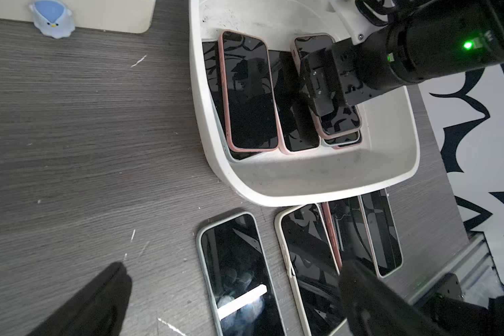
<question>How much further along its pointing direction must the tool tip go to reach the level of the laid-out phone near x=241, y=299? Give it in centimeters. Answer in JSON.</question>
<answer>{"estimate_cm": 8.5}</answer>
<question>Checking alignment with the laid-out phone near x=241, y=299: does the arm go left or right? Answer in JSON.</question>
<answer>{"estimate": "right"}</answer>
